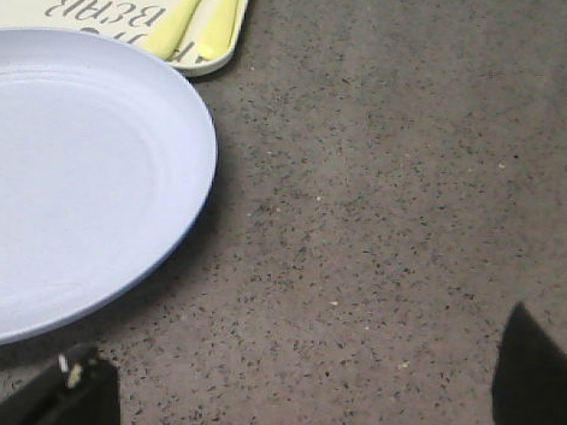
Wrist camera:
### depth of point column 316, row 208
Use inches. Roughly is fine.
13 inches.

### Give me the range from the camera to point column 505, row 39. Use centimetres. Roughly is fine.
47 centimetres.

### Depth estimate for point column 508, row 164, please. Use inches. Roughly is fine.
15 inches.

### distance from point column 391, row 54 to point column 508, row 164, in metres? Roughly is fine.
0.13 metres.

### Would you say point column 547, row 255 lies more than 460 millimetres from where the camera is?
Nope.

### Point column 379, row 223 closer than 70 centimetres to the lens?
Yep.

